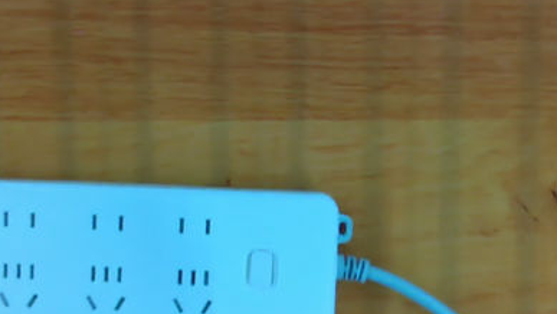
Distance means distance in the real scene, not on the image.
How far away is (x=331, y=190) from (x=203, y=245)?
0.242 ft

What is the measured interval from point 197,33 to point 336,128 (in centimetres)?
8.5

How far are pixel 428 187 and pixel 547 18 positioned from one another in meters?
0.104

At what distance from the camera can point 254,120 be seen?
0.335m

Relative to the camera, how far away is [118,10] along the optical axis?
1.096 feet

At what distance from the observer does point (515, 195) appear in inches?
13.26

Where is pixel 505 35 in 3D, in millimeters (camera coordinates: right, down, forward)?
(115, -61, 336)

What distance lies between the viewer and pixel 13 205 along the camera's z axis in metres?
0.306

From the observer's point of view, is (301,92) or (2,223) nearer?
(2,223)

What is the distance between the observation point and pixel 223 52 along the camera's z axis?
0.335 metres

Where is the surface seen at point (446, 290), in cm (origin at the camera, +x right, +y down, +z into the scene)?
(8.8, 6.9, 33.7)

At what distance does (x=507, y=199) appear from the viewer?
0.337 m

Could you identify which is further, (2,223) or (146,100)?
(146,100)

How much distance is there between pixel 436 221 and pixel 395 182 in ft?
0.097

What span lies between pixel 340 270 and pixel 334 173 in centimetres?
5.0

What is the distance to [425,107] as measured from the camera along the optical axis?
336 mm

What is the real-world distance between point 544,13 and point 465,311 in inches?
6.18

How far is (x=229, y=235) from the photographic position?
30.8 centimetres

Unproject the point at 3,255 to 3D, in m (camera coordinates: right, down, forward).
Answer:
(-0.131, 0.047, 0.306)

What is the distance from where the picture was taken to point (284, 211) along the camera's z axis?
308mm

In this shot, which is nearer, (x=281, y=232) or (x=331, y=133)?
(x=281, y=232)
